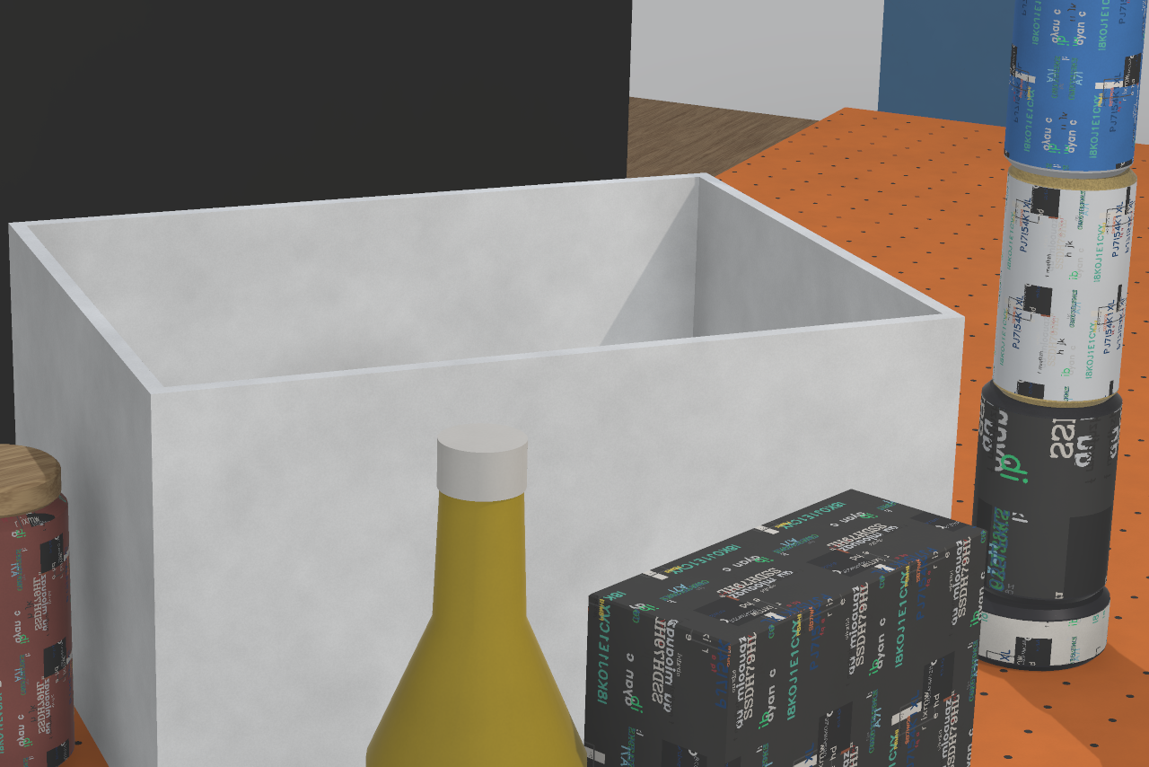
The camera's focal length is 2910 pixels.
0.5 metres — is pixel x=765, y=718 closer than that to the camera? Return a boolean. false
how far the can seen at x=1063, y=287 from pixel x=1066, y=339
(Unit: m) Digits only. 0.03
From this vantage point, how far off is pixel x=382, y=685 (m)? Digits only. 1.34
Is pixel x=141, y=708 at less than 0.91 metres from the camera? Return a boolean. false
Which one is more distant from the lens: pixel x=252, y=337 or pixel x=810, y=339? pixel x=252, y=337
How far do you reckon pixel x=810, y=339 is from pixel x=794, y=478 (m)? Digits only. 0.07
Please report the distance between the lens and the can seen at x=1063, y=287. (Unit: m) Digits only. 1.49
